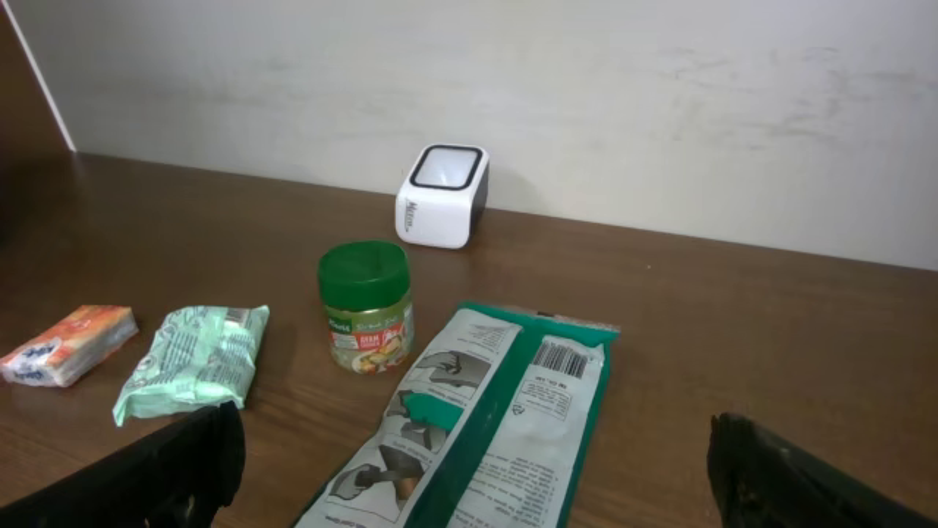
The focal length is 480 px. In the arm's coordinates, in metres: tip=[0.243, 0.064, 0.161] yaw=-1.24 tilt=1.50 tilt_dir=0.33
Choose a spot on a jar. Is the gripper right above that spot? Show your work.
Jar: pixel (362, 266)
Spot straight below the gripper: below the image
Gap right in the image ≈ -0.074 m
Gap up in the image ≈ 0.231 m
Image right, in the arm's axes = (cos(yaw), sin(yaw)) = (cos(-1.24), sin(-1.24)) = (0.325, -0.946)
Image up, in the arm's axes = (-sin(yaw), cos(yaw)) = (0.946, 0.325)
Move = gap right × image right + gap up × image up = -0.074 × (0.325, -0.946) + 0.231 × (0.946, 0.325) = (0.194, 0.145) m
Target = tip + move = (0.243, 0.064) + (0.194, 0.145) = (0.437, 0.209) m
Distance to move = √(0.194² + 0.145²) = 0.242 m
Lined up (within 0.02 m)? 0.242 ≥ 0.02, so no
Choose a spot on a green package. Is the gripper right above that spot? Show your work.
Green package: pixel (194, 373)
Spot straight below the gripper: below the image
Gap right in the image ≈ -0.183 m
Gap up in the image ≈ 0.176 m
Image right, in the arm's axes = (cos(yaw), sin(yaw)) = (cos(-1.24), sin(-1.24)) = (0.325, -0.946)
Image up, in the arm's axes = (-sin(yaw), cos(yaw)) = (0.946, 0.325)
Move = gap right × image right + gap up × image up = -0.183 × (0.325, -0.946) + 0.176 × (0.946, 0.325) = (0.107, 0.230) m
Target = tip + move = (0.243, 0.064) + (0.107, 0.230) = (0.350, 0.294) m
Distance to move = √(0.107² + 0.230²) = 0.254 m
Lined up (within 0.02 m)? 0.254 ≥ 0.02, so no
